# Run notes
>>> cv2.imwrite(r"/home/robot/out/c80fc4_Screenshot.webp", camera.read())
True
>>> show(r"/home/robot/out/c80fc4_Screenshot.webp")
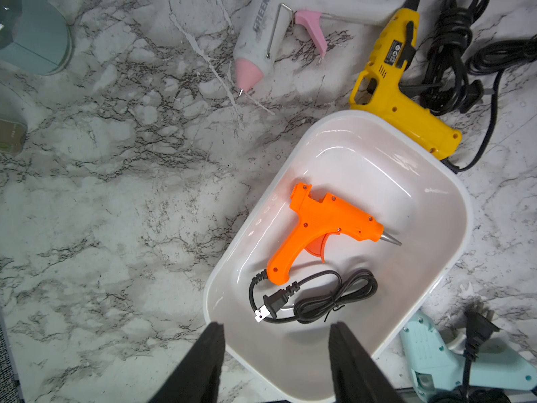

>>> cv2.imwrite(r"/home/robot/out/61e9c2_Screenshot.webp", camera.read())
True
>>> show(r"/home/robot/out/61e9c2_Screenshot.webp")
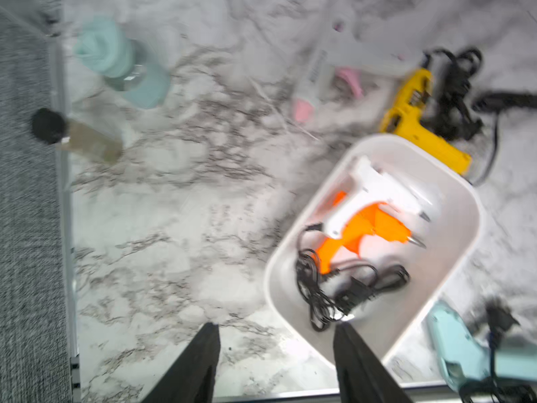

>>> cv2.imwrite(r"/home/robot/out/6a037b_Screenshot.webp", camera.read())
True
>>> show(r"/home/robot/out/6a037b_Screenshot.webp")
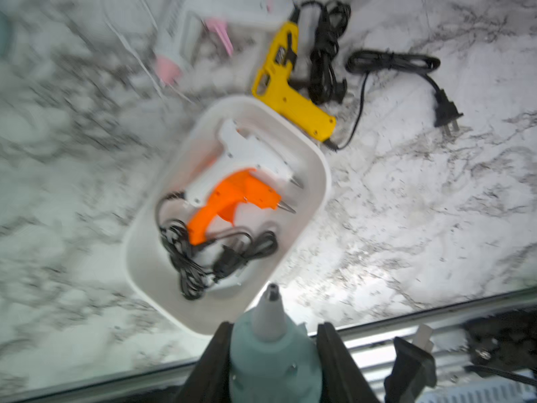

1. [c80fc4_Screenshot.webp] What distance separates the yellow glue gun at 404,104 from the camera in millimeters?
About 213 mm.
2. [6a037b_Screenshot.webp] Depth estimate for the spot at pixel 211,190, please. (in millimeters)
About 270 mm.
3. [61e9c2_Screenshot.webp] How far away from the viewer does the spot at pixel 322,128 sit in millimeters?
About 339 mm.
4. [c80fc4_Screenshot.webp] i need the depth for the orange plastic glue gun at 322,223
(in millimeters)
About 231 mm.
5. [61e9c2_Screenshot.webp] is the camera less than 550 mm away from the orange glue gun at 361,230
Yes.
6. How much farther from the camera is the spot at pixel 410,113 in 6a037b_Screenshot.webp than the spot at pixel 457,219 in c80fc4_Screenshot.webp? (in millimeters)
102 mm.
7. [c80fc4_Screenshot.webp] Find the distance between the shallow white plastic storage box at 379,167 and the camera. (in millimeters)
About 237 mm.
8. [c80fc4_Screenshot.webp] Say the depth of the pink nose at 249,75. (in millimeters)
About 234 mm.
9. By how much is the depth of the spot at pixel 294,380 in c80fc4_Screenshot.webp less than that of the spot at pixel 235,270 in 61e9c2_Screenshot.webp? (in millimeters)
112 mm.
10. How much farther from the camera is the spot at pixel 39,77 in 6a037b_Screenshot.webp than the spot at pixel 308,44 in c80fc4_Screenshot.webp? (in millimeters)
60 mm.
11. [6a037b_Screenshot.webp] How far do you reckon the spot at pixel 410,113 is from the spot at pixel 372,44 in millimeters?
About 94 mm.
